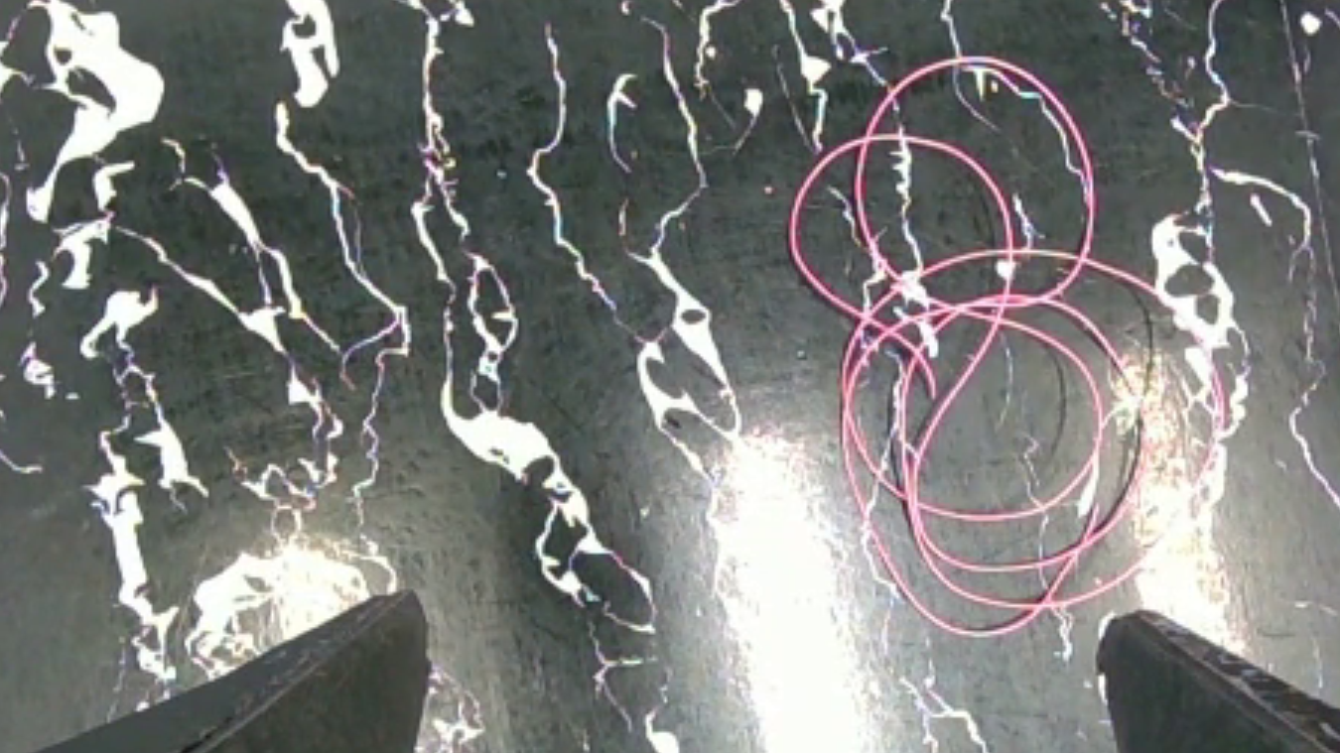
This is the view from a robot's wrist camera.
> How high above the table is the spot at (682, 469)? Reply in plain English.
Its height is 0.0 cm.
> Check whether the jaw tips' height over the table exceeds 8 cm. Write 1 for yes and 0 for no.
1.
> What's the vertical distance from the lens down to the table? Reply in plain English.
The camera is at 33.2 cm.
